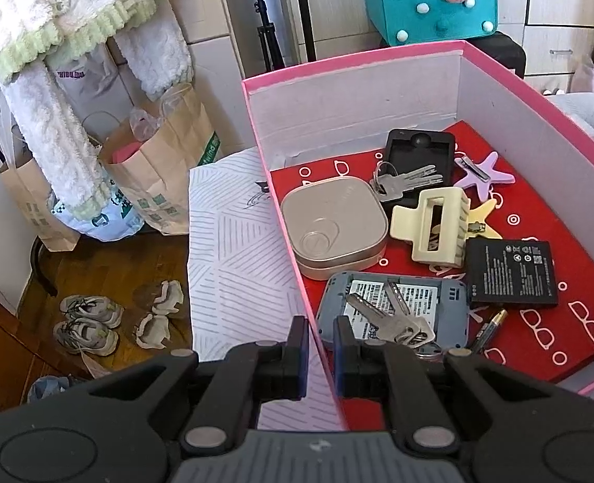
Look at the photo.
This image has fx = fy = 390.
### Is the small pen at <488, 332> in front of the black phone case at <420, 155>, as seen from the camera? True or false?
true

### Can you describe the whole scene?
A pink-rimmed box with a red patterned lining holds an assortment of small objects, and it sits on a pale cloth with grey line patterns. Black gripper jaws reach in from the bottom of the view. To the left, shoes and several bags rest on a brown floor beside some fluffy, pale fabric.

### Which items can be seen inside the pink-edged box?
Keys, star-shaped clips, a cream claw clip, a round-cornered beige case, a black battery-like block, a black tray-like case, a grey case and a pen-like item.

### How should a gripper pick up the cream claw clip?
Grip it gently across its body, without squeezing hard enough to crack it, and lift it clear of its neighbours.

